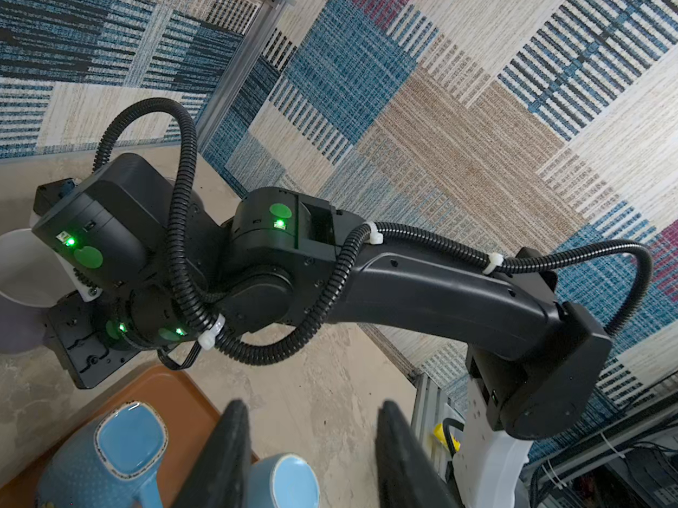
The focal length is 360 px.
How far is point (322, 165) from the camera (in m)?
0.794
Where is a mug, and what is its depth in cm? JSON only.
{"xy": [102, 470], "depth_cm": 26.1}
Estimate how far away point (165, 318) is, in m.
0.238
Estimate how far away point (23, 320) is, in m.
0.332
